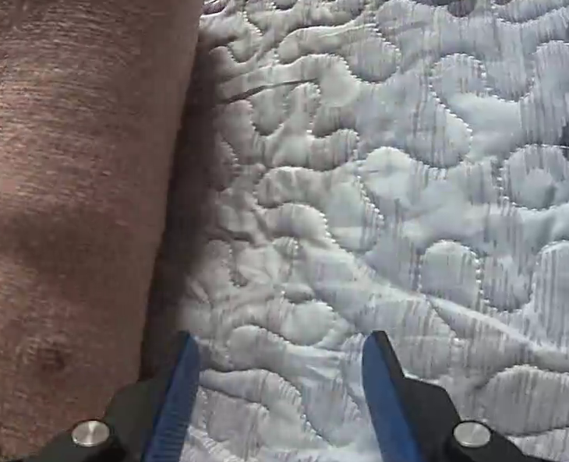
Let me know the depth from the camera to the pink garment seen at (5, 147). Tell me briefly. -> 13.6 cm or so.
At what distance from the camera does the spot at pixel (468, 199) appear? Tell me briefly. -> The spot at pixel (468, 199) sits about 13.2 cm away.
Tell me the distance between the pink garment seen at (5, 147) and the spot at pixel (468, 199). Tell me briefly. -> Straight line: 14.5 cm.
